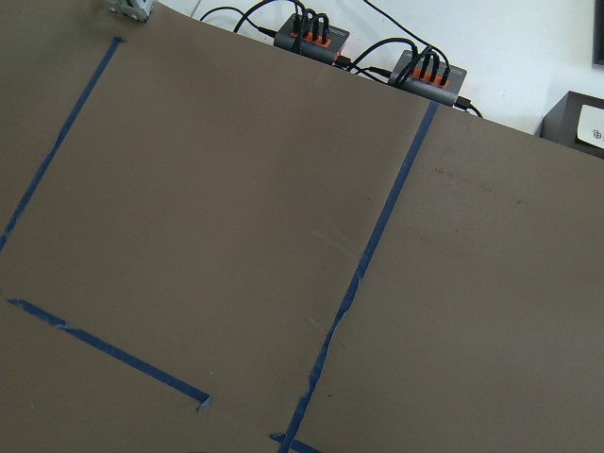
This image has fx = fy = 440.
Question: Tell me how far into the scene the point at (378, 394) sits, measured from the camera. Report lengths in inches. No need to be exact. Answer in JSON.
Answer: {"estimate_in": 17}

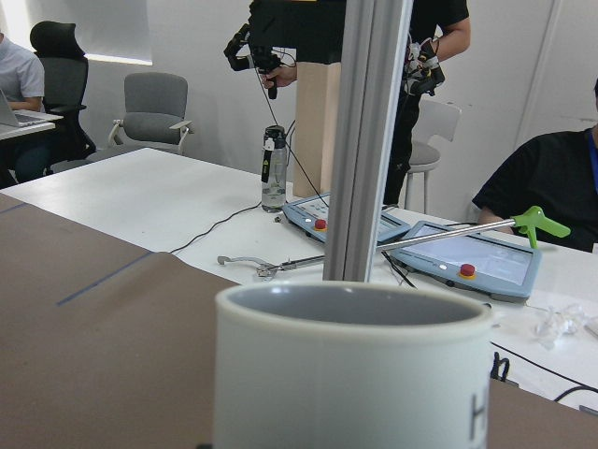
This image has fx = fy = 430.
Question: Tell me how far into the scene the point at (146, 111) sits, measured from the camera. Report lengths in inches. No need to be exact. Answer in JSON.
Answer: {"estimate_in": 109}

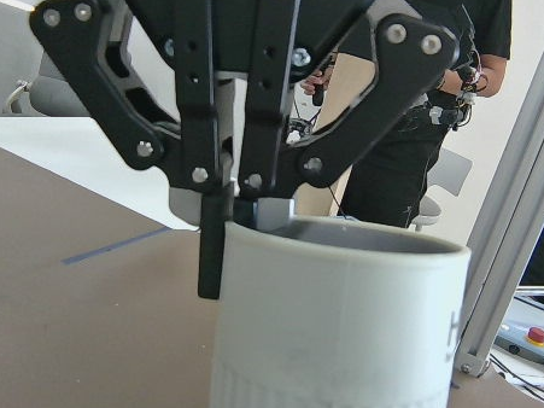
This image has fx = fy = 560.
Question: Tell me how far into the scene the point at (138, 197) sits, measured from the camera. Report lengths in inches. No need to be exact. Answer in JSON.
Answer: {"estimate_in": 46}

